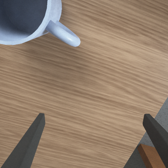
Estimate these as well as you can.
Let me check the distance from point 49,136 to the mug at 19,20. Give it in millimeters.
The vector from point 49,136 to the mug at 19,20 has a length of 201 mm.

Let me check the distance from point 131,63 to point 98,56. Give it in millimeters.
The vector from point 131,63 to point 98,56 has a length of 53 mm.

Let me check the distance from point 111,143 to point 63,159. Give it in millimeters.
The vector from point 111,143 to point 63,159 has a length of 103 mm.

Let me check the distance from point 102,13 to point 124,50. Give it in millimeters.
The vector from point 102,13 to point 124,50 has a length of 61 mm.

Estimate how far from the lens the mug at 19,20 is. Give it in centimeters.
Along the camera's viewing axis, the mug at 19,20 is 20.2 cm out.

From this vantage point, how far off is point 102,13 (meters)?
The distance between the lens and point 102,13 is 0.207 m.

